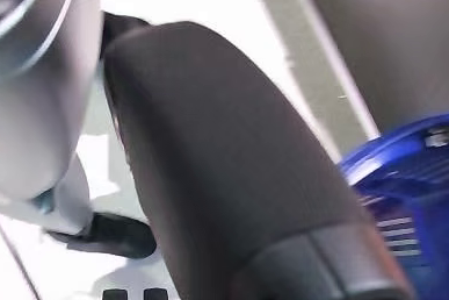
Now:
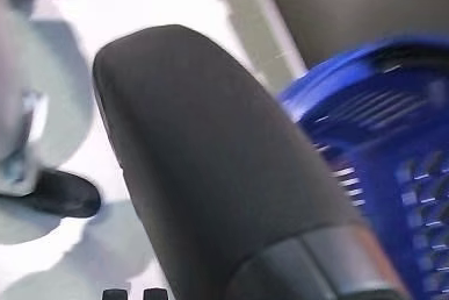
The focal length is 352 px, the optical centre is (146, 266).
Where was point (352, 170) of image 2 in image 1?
[409, 220]
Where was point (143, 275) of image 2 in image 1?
out of view
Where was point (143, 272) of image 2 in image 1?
out of view
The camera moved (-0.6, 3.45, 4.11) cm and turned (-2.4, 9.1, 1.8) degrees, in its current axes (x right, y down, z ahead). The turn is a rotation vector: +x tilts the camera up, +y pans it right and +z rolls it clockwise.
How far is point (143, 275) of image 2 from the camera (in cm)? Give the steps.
Match in image 1: out of view, so can't triangulate
Depth ≈ 43.9 cm
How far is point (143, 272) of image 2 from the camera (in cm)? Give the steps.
Match in image 1: out of view, so can't triangulate
Depth ≈ 43.9 cm
